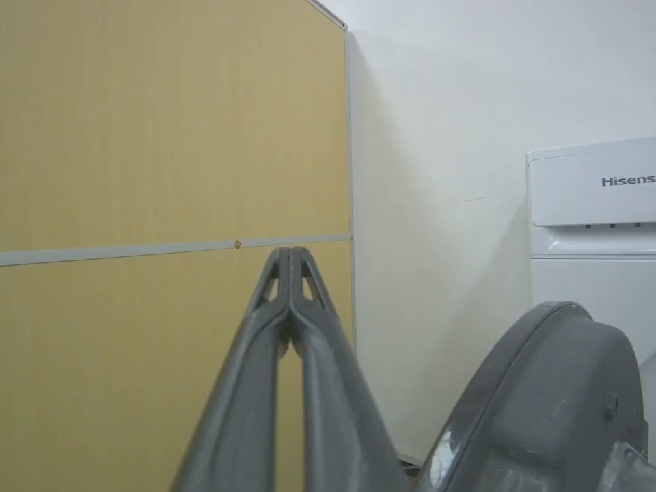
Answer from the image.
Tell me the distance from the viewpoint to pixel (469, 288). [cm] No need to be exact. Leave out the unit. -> 97
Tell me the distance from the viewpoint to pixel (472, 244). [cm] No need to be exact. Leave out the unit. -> 95
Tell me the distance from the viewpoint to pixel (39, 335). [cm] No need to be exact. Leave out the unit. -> 46
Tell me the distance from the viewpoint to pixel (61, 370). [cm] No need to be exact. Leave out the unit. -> 48
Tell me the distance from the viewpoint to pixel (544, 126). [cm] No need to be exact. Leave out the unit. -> 84
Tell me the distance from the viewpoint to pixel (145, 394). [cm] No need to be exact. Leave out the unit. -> 58
